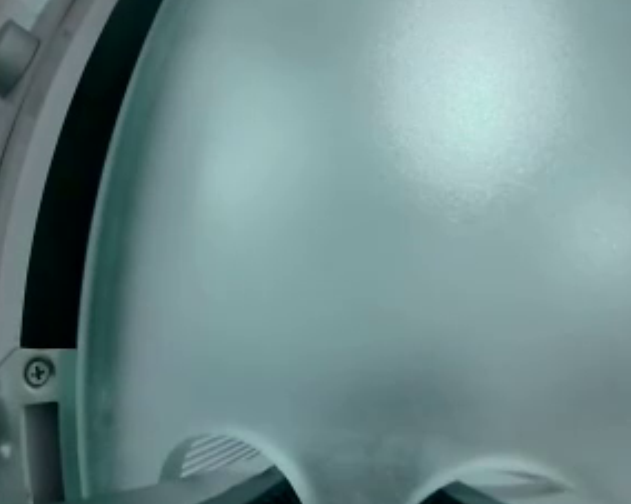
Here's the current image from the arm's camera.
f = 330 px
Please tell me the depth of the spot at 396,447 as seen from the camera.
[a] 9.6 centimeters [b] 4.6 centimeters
a
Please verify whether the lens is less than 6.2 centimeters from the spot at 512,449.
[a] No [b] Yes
a
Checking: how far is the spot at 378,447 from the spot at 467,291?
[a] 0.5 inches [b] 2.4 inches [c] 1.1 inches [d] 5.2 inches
b
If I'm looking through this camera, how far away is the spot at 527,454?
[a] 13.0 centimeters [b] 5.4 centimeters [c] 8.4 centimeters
c
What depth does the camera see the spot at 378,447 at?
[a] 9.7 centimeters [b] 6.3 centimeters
a
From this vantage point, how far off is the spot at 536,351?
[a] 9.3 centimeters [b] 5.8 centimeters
a
